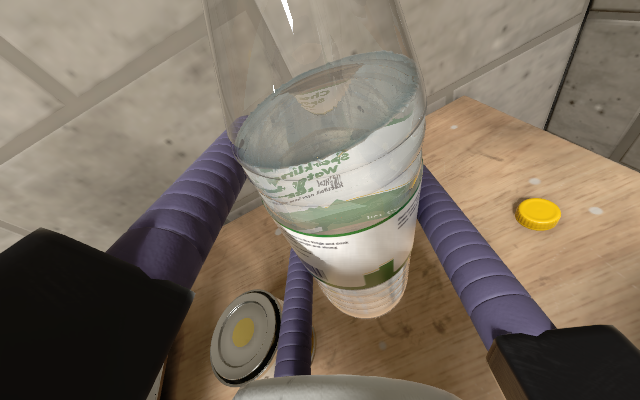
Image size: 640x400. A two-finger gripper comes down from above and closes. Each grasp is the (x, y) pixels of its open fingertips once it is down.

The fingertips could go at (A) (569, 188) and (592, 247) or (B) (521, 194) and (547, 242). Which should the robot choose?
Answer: B

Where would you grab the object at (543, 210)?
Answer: [[502, 206], [574, 227]]

